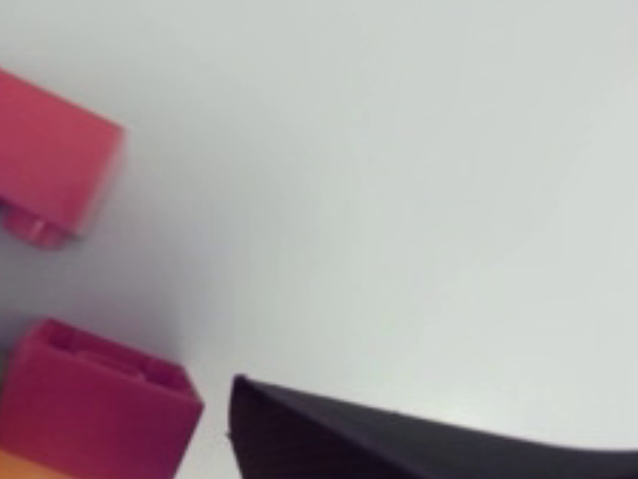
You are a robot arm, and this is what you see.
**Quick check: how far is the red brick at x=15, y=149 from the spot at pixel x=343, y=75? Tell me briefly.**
Estimated: 7.6cm.

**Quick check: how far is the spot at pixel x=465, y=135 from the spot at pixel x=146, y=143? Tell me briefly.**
Estimated: 7.4cm.

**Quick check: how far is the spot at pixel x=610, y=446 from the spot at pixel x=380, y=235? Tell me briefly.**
Estimated: 9.4cm.

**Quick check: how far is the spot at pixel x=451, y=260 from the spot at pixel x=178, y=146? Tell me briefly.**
Estimated: 6.7cm.

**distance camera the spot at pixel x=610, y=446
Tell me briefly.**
Approximately 16.4cm.

